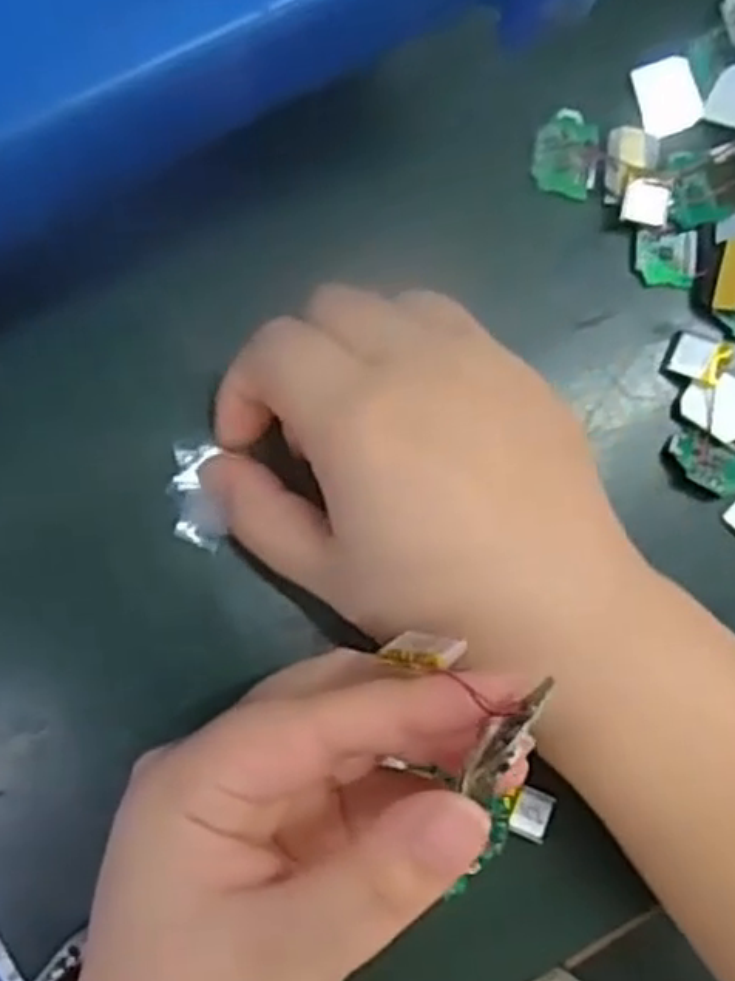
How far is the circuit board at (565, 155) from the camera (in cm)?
31.3
